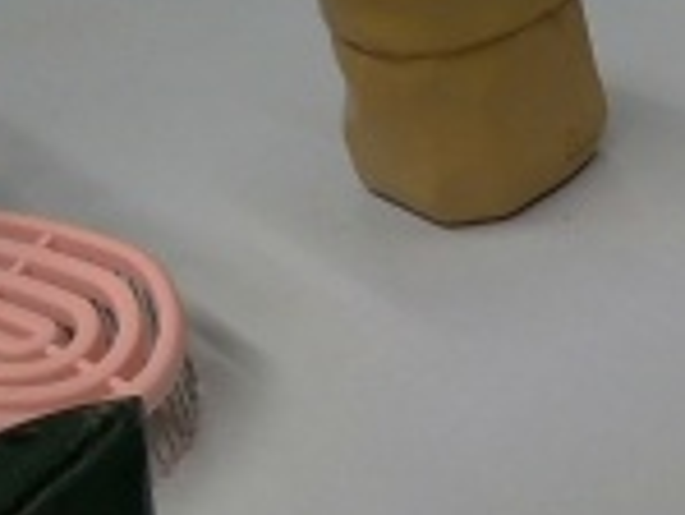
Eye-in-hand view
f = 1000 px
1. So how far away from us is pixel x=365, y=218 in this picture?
0.33 metres
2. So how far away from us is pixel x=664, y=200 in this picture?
0.30 metres
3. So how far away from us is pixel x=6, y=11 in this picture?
0.55 metres
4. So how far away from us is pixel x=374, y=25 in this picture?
0.28 metres
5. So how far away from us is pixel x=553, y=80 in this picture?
0.30 metres
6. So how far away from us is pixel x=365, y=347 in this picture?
0.28 metres
